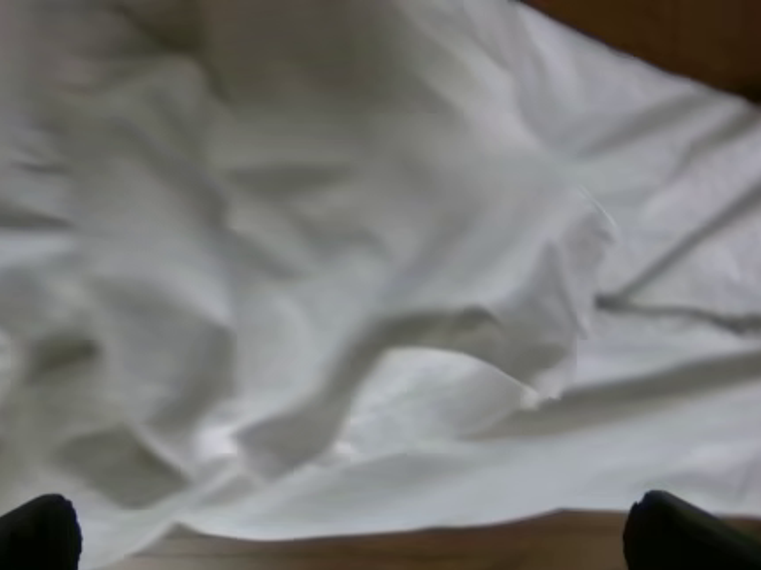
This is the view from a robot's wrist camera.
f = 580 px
Q1. How much further along its pointing direction must the tool tip go to reach the level of the white cloth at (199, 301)? Use a full sentence.
A1. Along the tool axis, the white cloth sits beyond the tool tip by 106mm.

Q2. So is the white cloth left of the fingers, or right of them? Use a full sentence.
A2. To center on the white cloth, the arm must translate left.

